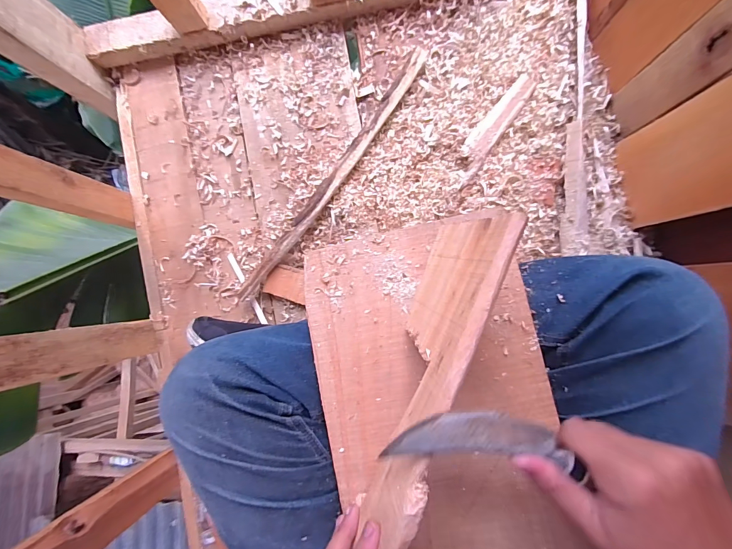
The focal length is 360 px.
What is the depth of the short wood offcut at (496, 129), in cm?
49.9
